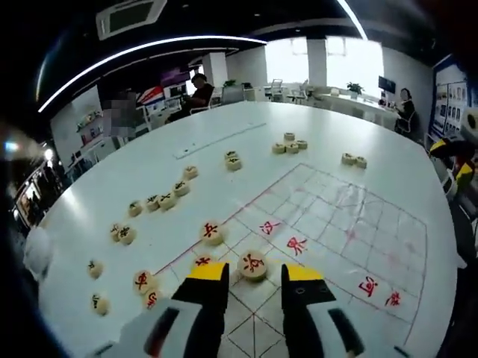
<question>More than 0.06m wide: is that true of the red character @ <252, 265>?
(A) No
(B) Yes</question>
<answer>(A) No</answer>
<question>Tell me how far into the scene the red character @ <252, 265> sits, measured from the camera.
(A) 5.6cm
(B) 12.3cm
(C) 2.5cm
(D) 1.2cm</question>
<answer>(B) 12.3cm</answer>
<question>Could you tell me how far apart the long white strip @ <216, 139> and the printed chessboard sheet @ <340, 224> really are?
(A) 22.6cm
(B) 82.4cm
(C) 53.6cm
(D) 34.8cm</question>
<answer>(D) 34.8cm</answer>
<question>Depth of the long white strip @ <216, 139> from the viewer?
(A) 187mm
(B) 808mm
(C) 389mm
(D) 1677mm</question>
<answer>(C) 389mm</answer>
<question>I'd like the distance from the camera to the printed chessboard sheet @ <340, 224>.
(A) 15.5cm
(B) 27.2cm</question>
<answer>(A) 15.5cm</answer>
